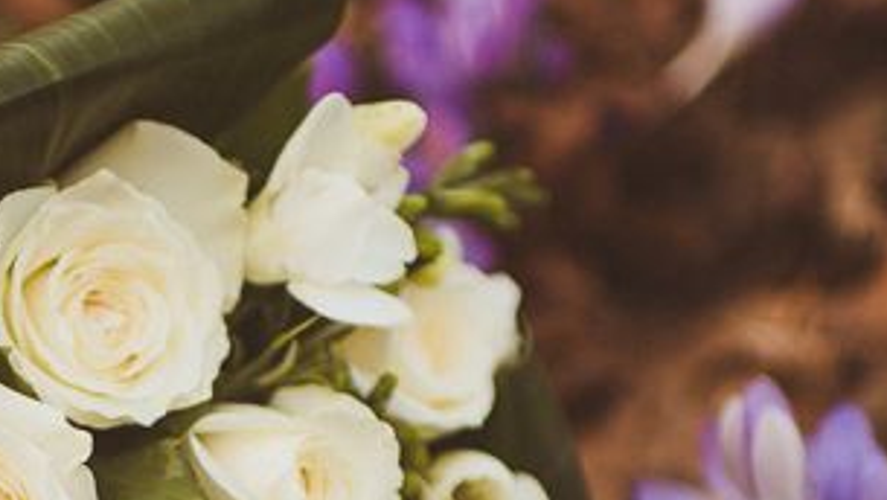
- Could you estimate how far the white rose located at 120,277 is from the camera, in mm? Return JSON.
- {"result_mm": 595}
